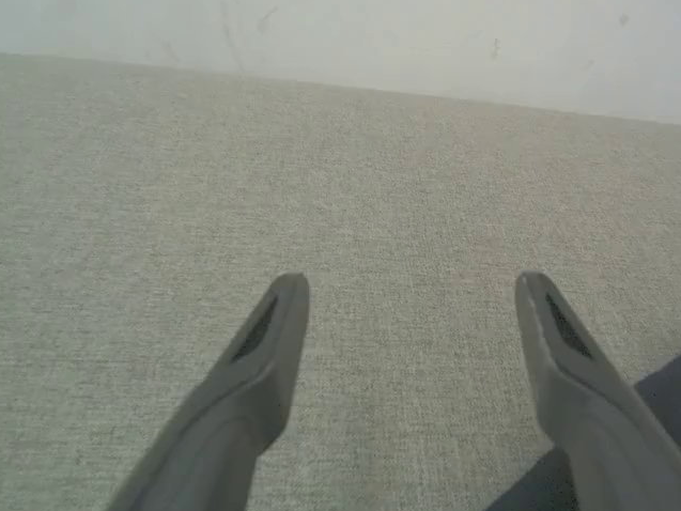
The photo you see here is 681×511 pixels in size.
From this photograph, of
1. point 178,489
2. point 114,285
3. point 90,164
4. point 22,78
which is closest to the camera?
point 178,489

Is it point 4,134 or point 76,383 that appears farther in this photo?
point 4,134

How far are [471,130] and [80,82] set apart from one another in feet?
0.826

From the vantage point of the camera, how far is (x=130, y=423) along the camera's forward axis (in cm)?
17.2

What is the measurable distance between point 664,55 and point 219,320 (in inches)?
21.29

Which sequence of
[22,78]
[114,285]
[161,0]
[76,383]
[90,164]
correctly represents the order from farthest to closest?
[161,0] > [22,78] > [90,164] > [114,285] > [76,383]

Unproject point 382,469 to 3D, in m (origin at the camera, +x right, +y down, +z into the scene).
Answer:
(0.013, 0.064, 0.162)

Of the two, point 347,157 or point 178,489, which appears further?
point 347,157

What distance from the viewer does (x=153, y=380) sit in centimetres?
18.2

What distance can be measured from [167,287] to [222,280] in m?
0.020

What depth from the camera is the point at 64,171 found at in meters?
0.267

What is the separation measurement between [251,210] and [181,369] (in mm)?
85

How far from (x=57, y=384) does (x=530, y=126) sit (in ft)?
1.002

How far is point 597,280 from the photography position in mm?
220

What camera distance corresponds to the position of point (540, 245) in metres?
0.235

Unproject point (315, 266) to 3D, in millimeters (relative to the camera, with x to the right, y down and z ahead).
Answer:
(-10, 5, 220)

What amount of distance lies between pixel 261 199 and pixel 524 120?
0.212m

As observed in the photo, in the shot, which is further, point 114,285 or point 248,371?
point 114,285

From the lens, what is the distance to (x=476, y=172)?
11.20 inches

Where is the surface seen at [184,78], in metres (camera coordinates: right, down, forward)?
(-0.107, -0.122, 0.375)

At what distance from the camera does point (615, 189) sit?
280mm

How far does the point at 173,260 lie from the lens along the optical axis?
222 mm

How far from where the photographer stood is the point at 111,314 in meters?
0.201
